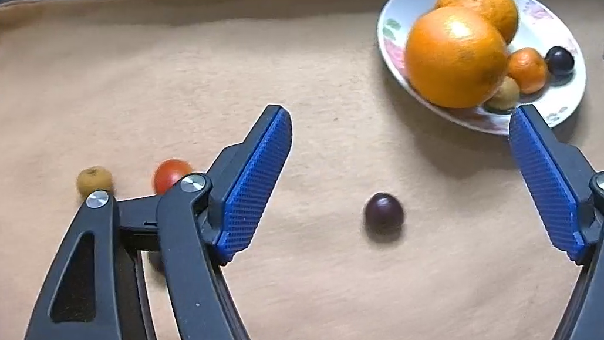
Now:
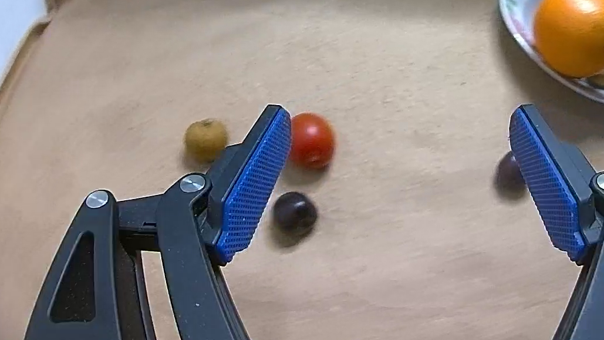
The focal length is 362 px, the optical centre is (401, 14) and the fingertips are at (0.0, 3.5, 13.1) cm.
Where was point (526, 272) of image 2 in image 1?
[397, 320]
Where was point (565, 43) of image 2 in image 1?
[432, 75]
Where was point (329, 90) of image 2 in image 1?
[201, 133]
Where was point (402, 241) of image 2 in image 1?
[264, 286]
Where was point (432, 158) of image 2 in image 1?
[297, 201]
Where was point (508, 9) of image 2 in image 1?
[386, 35]
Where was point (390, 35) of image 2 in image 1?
[264, 72]
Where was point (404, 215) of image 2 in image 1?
[266, 260]
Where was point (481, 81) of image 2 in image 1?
[356, 115]
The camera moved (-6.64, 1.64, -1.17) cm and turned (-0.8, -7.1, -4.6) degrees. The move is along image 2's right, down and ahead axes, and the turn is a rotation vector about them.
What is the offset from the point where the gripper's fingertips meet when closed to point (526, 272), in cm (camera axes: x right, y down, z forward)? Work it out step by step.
In image 1: (397, 320)
Lens distortion: too large to triangulate
Depth ≈ 15.6 cm
Right of the camera ≈ 7.0 cm
Down from the camera ≈ 14.5 cm
Offset = (right, down, depth) - fingertips = (7.0, 14.5, 15.6) - (0.0, 3.5, 13.1) = (7.0, 11.0, 2.5) cm
Between the fingers? no
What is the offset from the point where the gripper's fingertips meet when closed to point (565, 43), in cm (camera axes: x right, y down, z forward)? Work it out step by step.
In image 1: (432, 75)
Lens distortion: too large to triangulate
Depth ≈ 21.6 cm
Right of the camera ≈ 10.6 cm
Down from the camera ≈ 1.8 cm
Offset = (right, down, depth) - fingertips = (10.6, 1.8, 21.6) - (0.0, 3.5, 13.1) = (10.6, -1.7, 8.5) cm
Between the fingers? no
